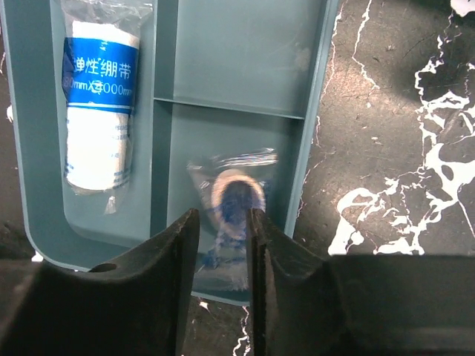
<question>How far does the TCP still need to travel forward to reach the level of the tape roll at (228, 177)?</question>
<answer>Roughly 1.1 in.</answer>
